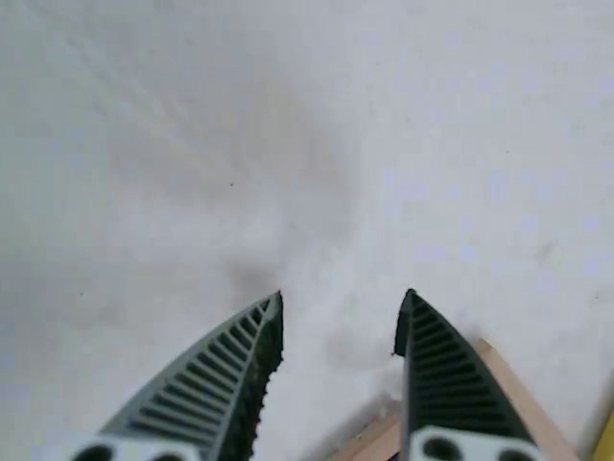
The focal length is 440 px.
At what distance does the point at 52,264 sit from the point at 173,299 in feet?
0.131

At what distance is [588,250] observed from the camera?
15.8 cm

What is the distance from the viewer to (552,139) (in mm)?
152

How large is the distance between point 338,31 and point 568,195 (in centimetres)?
9.8

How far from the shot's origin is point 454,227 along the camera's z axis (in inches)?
5.97

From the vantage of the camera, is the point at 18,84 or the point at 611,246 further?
the point at 611,246

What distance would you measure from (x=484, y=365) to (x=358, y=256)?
0.062 meters

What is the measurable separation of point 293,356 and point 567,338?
0.102 meters

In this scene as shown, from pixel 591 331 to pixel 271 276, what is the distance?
0.122m

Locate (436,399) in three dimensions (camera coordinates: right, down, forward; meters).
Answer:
(0.028, 0.035, 0.087)

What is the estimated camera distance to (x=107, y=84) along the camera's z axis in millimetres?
135

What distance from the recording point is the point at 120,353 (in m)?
0.149

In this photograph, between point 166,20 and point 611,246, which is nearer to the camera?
point 166,20

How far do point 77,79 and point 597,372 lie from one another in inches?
8.32

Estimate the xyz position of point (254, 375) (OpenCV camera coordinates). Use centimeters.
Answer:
(-1.0, 3.4, 10.0)

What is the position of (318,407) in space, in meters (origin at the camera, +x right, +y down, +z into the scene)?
(0.008, 0.066, 0.158)

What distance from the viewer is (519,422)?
81 mm

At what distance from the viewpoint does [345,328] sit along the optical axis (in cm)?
15.4

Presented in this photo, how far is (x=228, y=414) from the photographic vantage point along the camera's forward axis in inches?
3.31

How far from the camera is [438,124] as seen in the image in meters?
0.147
